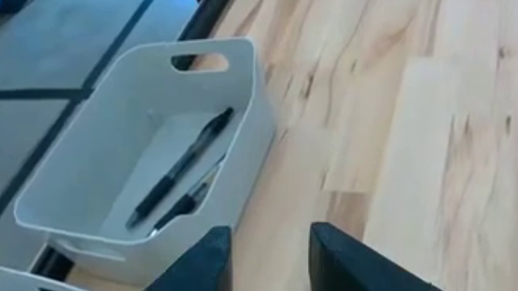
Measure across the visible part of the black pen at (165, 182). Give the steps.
Actual size ≈ 14.2 cm
Endpoints: (127, 227), (231, 108)
Size in pixels = √((231 - 127)² + (227 - 108)²) = 158 px
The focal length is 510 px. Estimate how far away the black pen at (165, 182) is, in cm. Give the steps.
Depth = focal length × actual size / size in pixels = 510 × 14.2 / 158 = 45.8 cm
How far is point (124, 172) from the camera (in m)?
0.461
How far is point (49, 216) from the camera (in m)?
0.388
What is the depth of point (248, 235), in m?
0.378
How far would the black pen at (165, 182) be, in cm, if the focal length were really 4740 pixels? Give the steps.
Depth = focal length × actual size / size in pixels = 4740 × 14.2 / 158 = 426.0 cm
